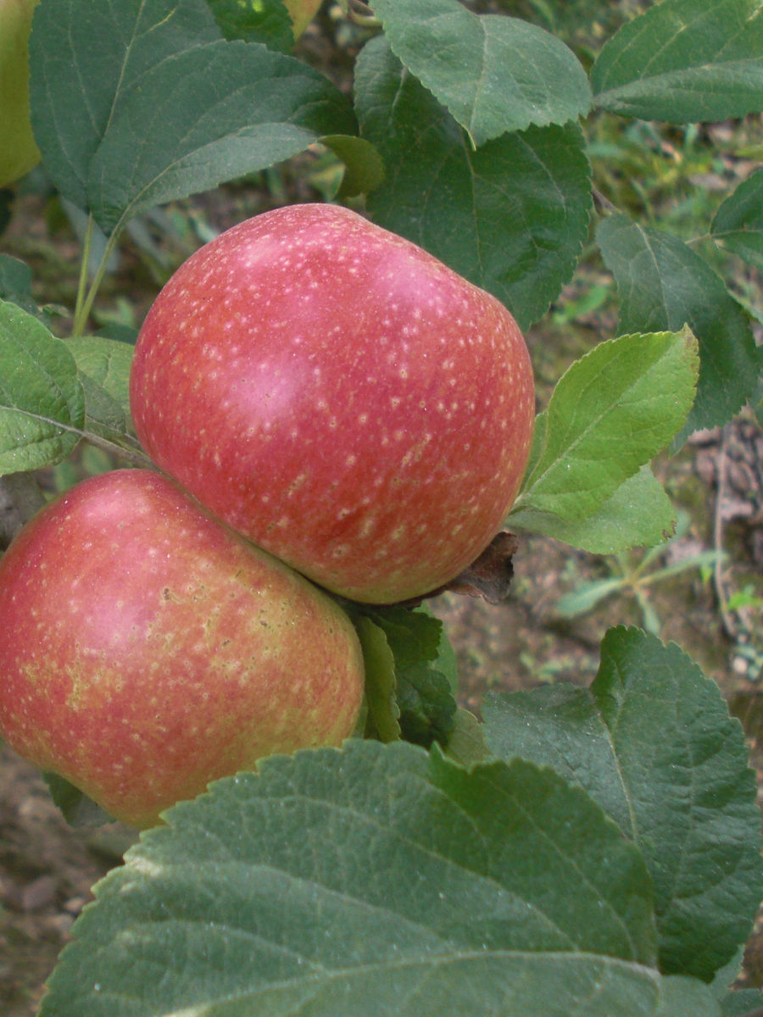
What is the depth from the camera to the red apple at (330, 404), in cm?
22.1
